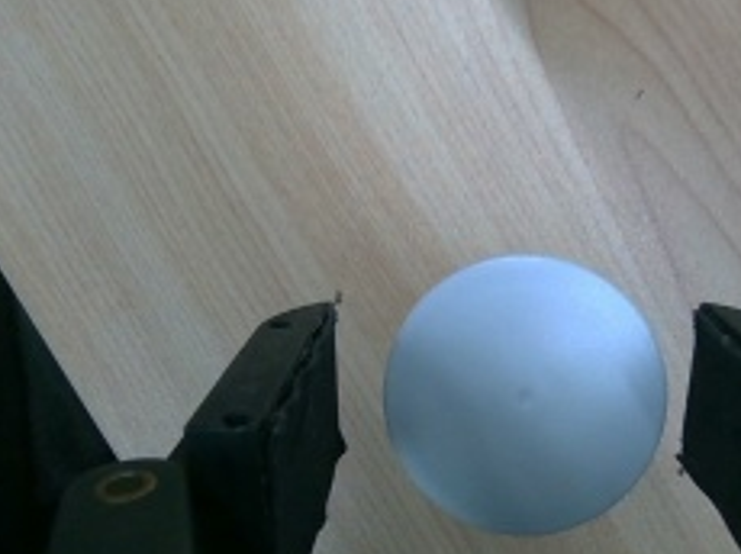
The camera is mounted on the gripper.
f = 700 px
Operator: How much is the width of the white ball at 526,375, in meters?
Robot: 0.040 m
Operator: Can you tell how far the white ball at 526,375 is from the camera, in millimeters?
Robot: 97 mm
